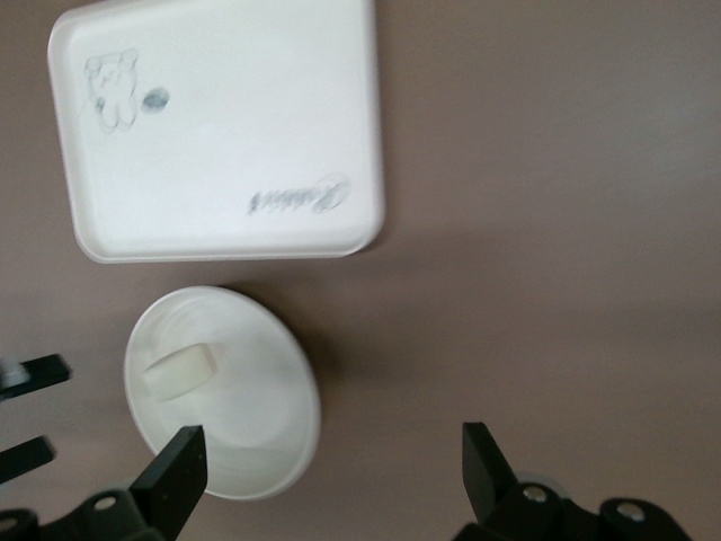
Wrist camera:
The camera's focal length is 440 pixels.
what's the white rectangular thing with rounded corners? a white tray
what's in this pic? A white rectangular tray with faint drawings and a round white dish-like object sit on a brownish surface, with black gripper parts along the lower edges.
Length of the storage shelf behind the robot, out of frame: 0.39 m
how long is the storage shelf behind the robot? The storage shelf is 0.39 m long.
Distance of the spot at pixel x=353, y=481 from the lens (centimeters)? 36.9
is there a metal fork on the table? No, there's no metal fork in view.
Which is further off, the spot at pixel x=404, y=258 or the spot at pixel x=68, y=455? spot at pixel x=68, y=455
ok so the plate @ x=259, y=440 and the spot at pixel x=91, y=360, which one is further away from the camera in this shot spot at pixel x=91, y=360
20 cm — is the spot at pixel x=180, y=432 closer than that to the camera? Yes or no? Yes
